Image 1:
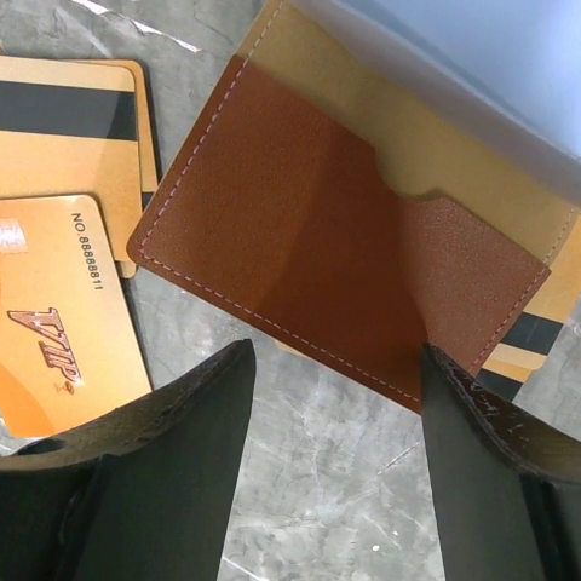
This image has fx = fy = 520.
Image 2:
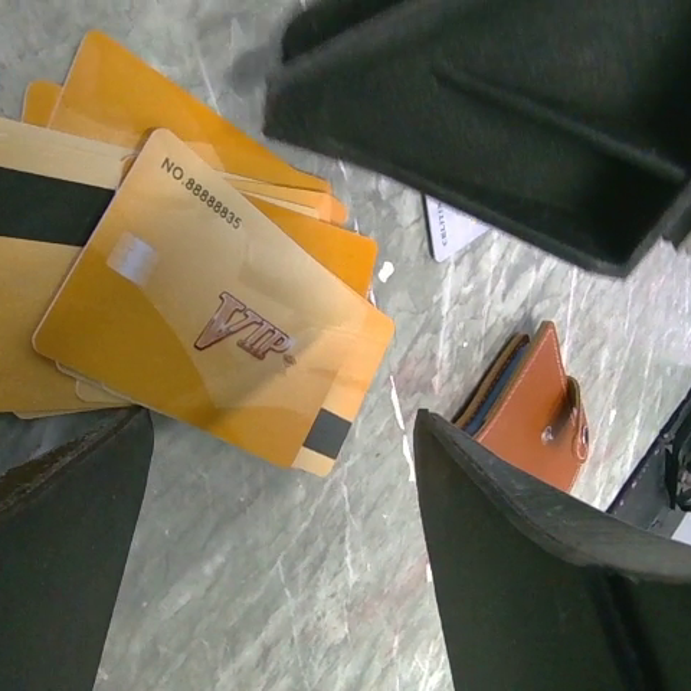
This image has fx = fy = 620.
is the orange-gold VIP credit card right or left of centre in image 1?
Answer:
left
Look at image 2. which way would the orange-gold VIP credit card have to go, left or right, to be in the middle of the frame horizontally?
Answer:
right
